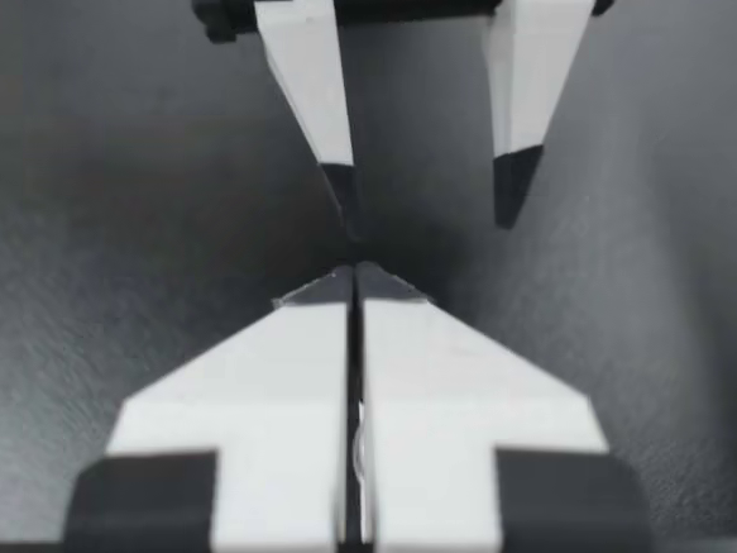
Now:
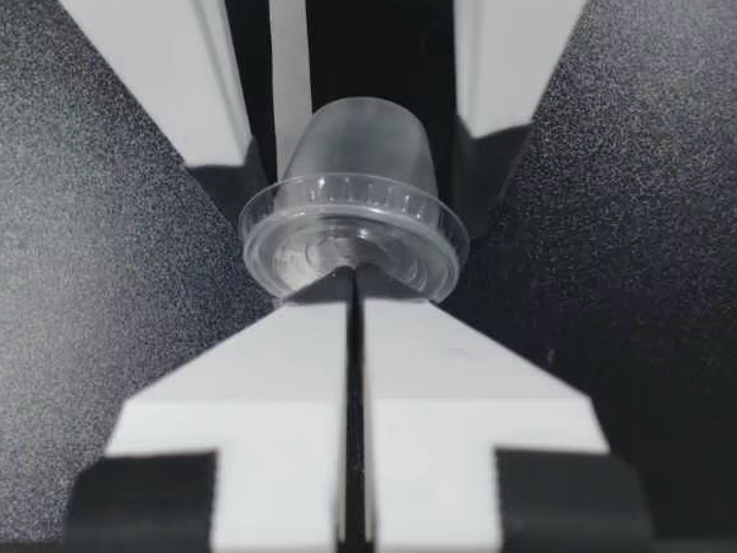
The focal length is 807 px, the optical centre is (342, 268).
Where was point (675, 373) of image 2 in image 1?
out of view
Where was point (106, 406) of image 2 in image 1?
out of view
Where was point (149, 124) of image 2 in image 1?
hidden
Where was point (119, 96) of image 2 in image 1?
hidden
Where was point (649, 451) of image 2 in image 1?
out of view
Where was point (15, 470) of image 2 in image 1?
out of view
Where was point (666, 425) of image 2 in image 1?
out of view
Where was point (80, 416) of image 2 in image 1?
out of view
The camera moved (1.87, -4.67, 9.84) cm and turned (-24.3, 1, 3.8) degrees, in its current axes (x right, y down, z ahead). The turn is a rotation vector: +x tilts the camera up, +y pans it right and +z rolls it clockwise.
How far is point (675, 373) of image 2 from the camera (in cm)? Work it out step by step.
Match in image 1: out of view, so can't triangulate
Estimated depth ≈ 17.6 cm
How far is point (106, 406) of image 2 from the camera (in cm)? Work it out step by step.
Match in image 1: out of view, so can't triangulate
Estimated depth ≈ 18.2 cm
